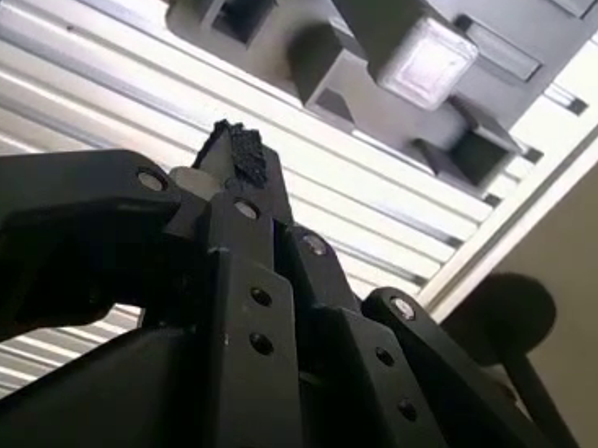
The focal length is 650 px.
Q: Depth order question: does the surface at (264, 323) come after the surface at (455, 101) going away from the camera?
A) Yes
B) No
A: B) No
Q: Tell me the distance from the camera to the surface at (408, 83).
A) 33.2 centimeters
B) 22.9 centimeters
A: B) 22.9 centimeters
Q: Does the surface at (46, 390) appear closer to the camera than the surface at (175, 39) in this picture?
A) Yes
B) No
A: A) Yes
